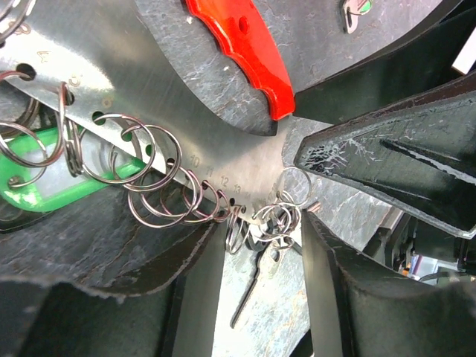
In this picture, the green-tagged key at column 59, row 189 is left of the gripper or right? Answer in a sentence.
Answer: Relative to the end effector, the green-tagged key at column 59, row 189 falls on the left.
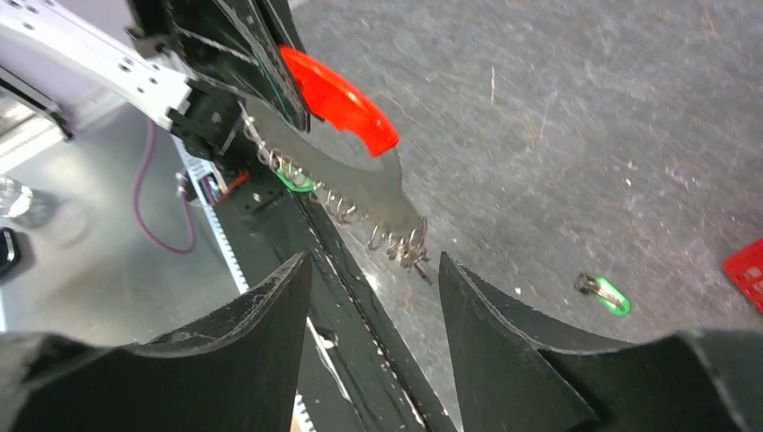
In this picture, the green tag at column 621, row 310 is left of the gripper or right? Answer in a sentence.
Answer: Relative to the end effector, the green tag at column 621, row 310 falls on the right.
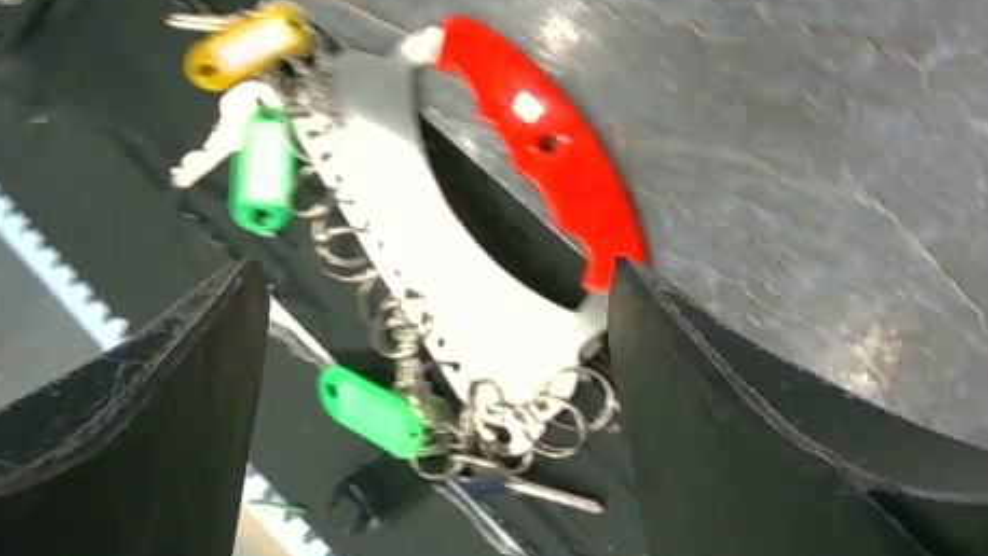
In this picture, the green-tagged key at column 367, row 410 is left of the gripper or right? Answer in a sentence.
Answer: Relative to the end effector, the green-tagged key at column 367, row 410 falls on the left.
